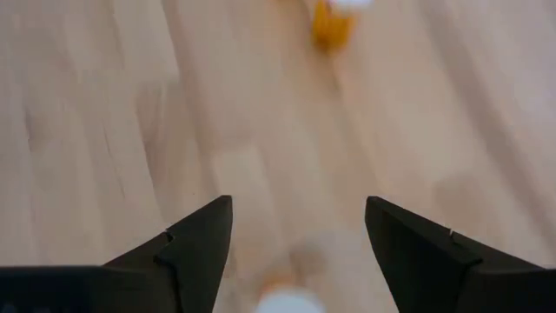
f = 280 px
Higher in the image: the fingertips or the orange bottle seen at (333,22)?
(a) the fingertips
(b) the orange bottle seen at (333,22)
b

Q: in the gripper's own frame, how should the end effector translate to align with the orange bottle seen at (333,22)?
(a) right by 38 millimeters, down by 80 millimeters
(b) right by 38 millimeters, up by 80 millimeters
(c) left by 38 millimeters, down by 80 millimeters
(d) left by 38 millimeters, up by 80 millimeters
b

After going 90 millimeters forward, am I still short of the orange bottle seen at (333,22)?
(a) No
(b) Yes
b

